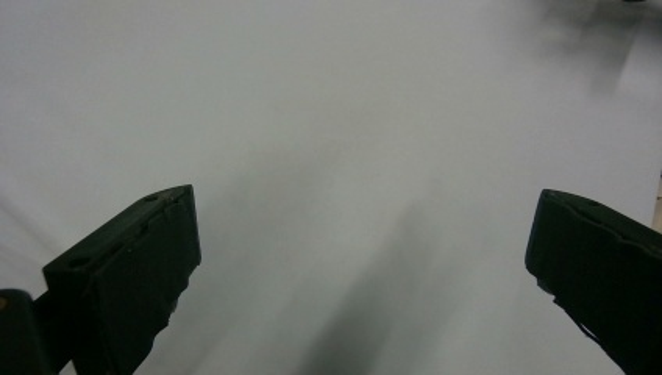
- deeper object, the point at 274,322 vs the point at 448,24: point at 448,24
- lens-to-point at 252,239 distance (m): 0.154
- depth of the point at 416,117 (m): 0.204
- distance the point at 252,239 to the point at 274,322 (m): 0.037
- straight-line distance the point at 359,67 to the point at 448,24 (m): 0.093
